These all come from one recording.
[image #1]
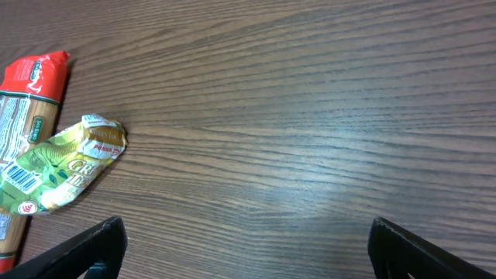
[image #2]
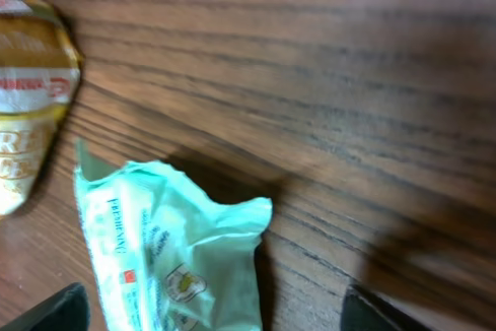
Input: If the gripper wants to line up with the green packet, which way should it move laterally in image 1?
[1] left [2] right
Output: 1
